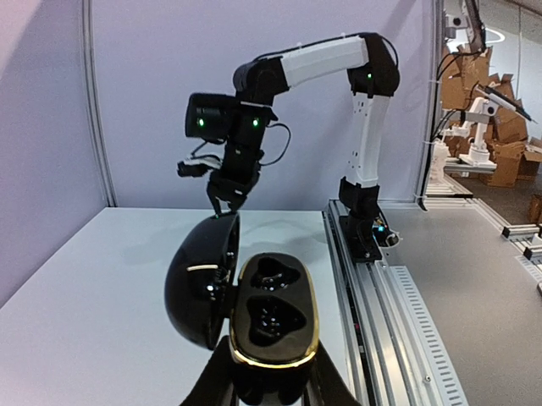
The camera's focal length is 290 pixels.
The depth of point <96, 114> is 78.8 cm.
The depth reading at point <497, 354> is 32.0 cm.
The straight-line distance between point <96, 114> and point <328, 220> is 78.7 cm.
